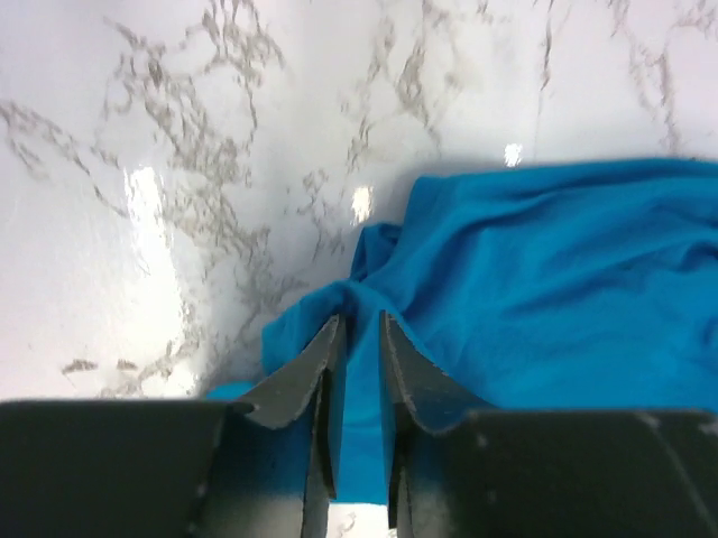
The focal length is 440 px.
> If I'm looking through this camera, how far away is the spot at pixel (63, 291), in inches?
Depth: 7.7 in.
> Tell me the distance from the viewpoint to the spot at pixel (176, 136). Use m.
Roughly 0.188 m from the viewpoint.
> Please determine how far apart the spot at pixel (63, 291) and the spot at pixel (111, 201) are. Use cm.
Somewhere around 4.8 cm.
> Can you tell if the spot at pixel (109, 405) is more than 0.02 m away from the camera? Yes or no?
Yes
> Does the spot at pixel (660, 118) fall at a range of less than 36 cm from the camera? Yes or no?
Yes
